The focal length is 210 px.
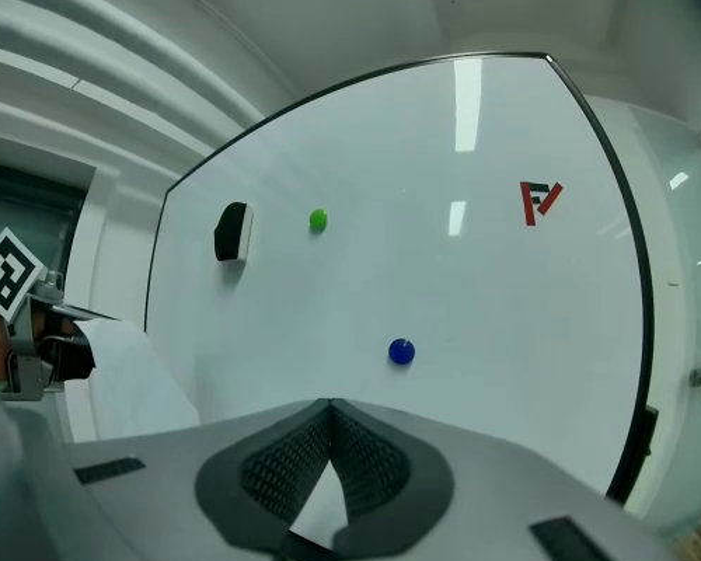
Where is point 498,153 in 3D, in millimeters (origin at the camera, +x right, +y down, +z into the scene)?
(195, -166, 229)

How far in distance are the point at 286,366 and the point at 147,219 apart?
981mm

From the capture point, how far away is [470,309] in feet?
0.72

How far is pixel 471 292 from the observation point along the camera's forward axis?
222mm

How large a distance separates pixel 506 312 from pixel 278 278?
31.3 cm

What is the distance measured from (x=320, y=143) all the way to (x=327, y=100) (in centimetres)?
12.4

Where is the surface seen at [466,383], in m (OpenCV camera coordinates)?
(0.129, 0.111, 0.205)

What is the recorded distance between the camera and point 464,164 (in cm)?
24.5

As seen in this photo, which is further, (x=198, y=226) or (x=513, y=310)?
(x=198, y=226)

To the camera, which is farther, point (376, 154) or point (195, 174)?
point (195, 174)

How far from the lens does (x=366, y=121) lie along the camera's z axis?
313mm

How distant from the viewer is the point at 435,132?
266mm

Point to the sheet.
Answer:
(136, 386)

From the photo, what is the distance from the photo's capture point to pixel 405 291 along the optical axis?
0.820 feet

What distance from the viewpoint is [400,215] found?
0.27 metres

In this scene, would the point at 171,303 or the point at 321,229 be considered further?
the point at 171,303

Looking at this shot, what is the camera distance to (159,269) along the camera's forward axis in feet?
1.81

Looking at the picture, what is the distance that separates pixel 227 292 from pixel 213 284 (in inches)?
2.33
